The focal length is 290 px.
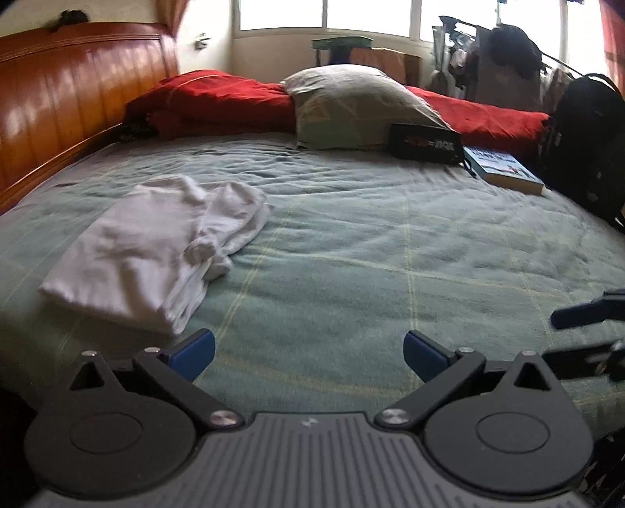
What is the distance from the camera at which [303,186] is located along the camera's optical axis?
479mm

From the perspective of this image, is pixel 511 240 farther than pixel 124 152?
No

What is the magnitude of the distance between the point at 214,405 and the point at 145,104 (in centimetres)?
107.9

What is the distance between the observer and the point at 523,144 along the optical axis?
729 millimetres

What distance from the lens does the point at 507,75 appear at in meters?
1.287

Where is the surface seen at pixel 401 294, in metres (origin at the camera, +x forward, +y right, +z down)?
(0.270, 0.089, 0.029)

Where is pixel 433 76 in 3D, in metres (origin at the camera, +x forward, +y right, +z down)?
(1.641, 0.895, -1.348)

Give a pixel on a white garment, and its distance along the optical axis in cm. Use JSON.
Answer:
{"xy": [144, 250], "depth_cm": 27.4}

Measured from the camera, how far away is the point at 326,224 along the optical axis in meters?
0.372

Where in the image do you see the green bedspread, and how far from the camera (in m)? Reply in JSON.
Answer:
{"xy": [351, 242], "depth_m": 0.343}

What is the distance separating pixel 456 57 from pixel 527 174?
1.374m

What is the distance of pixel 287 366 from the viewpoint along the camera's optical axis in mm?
211

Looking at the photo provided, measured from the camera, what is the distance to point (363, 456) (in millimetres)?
46

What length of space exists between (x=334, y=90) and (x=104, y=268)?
72.5cm

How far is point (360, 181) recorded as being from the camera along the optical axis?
0.516m

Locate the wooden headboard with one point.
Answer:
[70, 101]

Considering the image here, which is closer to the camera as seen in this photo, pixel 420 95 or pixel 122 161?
pixel 122 161

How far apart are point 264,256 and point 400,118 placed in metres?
0.579

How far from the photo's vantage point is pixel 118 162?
65.0 cm

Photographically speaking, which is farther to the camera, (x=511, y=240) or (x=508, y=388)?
(x=511, y=240)
